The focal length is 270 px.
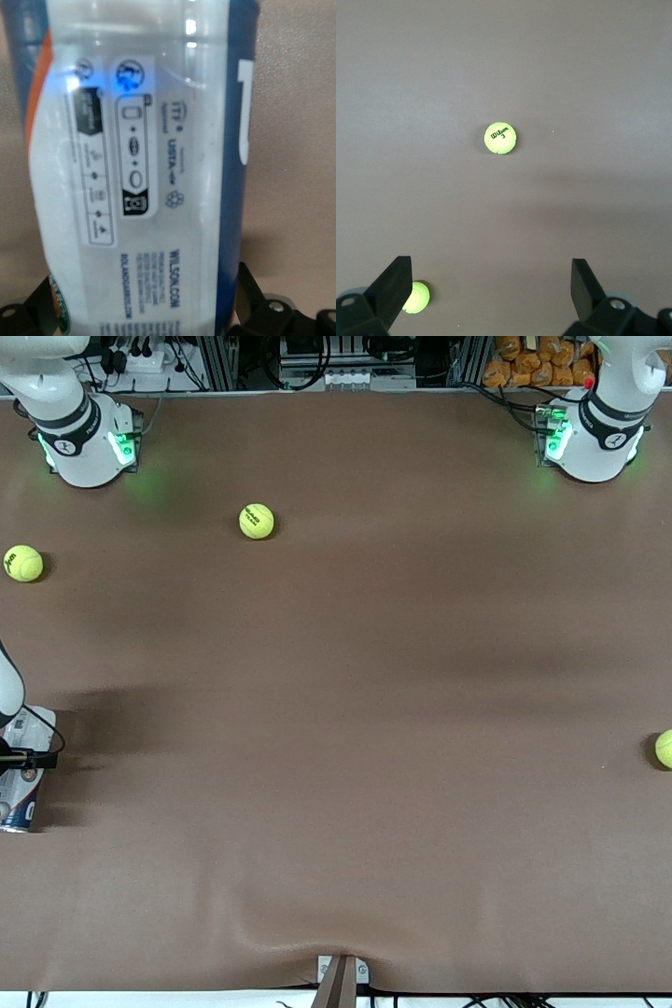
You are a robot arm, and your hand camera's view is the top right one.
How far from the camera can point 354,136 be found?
2.067 feet

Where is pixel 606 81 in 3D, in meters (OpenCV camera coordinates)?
(0.235, -0.198, 0.617)

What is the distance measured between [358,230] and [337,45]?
42.8 centimetres

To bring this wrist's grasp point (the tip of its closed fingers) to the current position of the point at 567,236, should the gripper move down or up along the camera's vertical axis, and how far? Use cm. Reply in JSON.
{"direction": "down", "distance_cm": 10.3}

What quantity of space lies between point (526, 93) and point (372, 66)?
0.351 metres

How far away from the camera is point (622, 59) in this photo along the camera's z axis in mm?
612

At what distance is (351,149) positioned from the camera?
0.633 m

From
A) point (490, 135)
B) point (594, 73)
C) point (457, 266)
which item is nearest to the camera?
point (490, 135)

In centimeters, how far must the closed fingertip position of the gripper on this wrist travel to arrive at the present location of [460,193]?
48.8

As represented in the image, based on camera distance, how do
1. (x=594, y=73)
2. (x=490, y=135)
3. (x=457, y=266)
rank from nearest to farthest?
(x=490, y=135)
(x=594, y=73)
(x=457, y=266)

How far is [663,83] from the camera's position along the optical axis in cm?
61.6

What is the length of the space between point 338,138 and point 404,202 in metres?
0.211

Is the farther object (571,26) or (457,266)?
(457,266)

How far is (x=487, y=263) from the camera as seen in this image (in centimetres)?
65.9

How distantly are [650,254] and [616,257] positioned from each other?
0.276 ft

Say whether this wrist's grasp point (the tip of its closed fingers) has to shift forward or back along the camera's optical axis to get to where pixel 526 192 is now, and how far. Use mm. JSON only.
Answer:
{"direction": "forward", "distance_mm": 478}

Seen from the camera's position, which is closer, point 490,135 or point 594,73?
point 490,135

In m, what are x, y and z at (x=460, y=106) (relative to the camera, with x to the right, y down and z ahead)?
(-0.100, -0.141, 0.623)

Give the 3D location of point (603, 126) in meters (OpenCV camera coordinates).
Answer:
(0.232, -0.097, 0.626)

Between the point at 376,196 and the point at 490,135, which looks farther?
the point at 376,196

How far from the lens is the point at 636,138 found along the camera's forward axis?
0.629m

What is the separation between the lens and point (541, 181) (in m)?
0.639

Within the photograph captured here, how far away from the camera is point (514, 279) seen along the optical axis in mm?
662

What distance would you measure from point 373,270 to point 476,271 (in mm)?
253

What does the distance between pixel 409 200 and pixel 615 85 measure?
548 mm

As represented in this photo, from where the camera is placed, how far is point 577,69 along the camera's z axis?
0.614m

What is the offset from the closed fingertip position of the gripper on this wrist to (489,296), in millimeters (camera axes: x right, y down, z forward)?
(-28, 254, 503)
